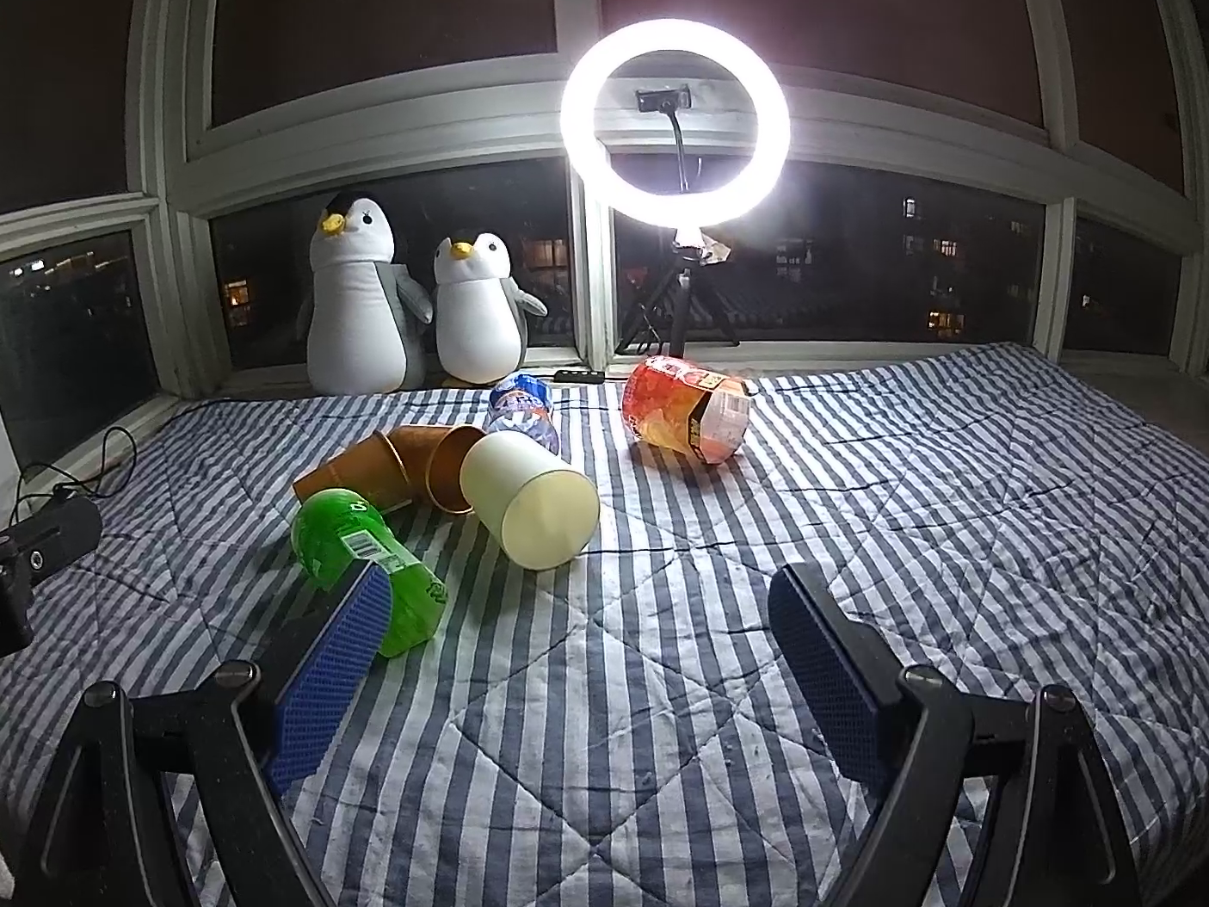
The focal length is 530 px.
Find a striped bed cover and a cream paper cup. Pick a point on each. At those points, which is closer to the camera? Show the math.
Striped bed cover: at (601, 754), depth: about 21.7 cm
Cream paper cup: at (539, 505), depth: about 33.7 cm
Comparison: 21.7 < 33.7
Closer: striped bed cover
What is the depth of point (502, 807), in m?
0.189
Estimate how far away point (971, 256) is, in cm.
71.5
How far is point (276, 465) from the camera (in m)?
0.510
